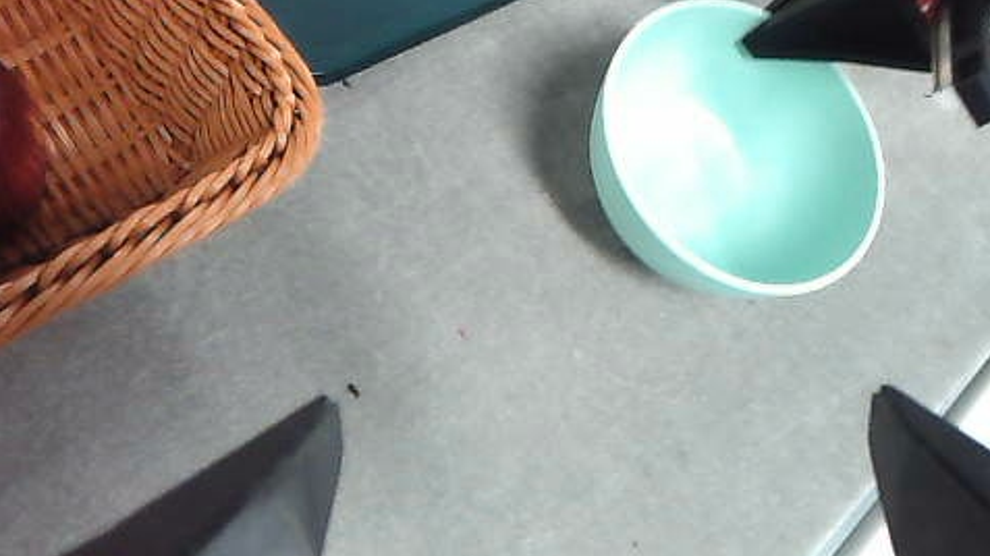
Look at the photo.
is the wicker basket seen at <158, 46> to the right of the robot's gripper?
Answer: no
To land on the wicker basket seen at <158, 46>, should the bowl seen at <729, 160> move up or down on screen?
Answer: up
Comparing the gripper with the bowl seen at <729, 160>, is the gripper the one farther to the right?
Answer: no
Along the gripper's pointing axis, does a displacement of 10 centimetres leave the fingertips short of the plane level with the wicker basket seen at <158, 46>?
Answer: yes
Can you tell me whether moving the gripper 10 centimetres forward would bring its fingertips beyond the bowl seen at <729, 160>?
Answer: no
